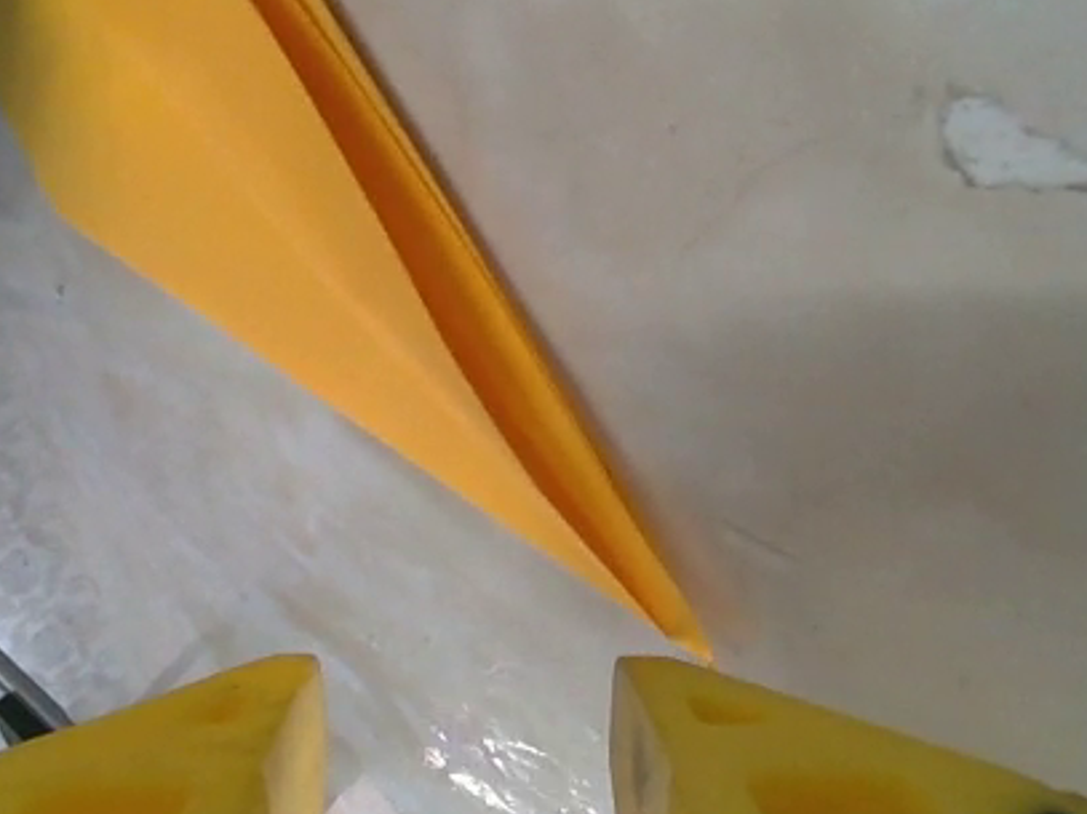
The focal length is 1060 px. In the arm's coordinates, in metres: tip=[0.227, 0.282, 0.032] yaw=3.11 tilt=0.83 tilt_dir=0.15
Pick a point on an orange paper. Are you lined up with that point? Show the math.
Orange paper: pixel (198, 110)
Going straight down, the gripper lands at: (627, 577)
Error right in the picture ≈ -0.070 m
Error up in the picture ≈ 0.030 m
Picture right, in the arm's axes = (cos(yaw), sin(yaw)) = (cos(3.11), sin(3.11)) = (-1.000, 0.032)
Picture up, in the arm's axes = (-sin(yaw), cos(yaw)) = (-0.032, -1.000)
Move = error right × picture right + error up × picture up = -0.070 × (-1.000, 0.032) + 0.030 × (-0.032, -1.000) = (0.069, -0.032) m
New position = tip + move = (0.227, 0.282) + (0.069, -0.032) = (0.296, 0.250) m
Distance to move = √(0.069² + (-0.032)²) = 0.076 m
Lined up (within 0.02 m)? 0.076 ≥ 0.02, so no
